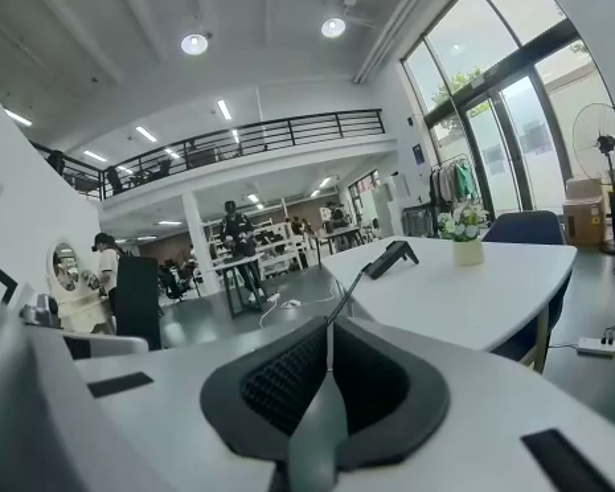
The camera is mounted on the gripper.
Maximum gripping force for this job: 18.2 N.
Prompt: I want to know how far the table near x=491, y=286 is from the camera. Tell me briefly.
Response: 0.36m.

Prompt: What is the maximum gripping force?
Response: 18.2 N

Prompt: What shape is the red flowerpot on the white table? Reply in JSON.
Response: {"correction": "The flowerpot is not red; it is pale yellow or cream.", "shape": "roughly cylindrical"}

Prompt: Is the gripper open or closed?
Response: The gripper's state is unclear, as its jaws can't be plainly made out.

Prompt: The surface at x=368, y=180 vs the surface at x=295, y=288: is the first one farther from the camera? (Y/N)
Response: Y.

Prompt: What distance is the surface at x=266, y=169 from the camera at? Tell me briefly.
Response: Close to 4.22m.

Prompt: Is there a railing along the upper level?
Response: Yes, a black railing runs along the upper level.

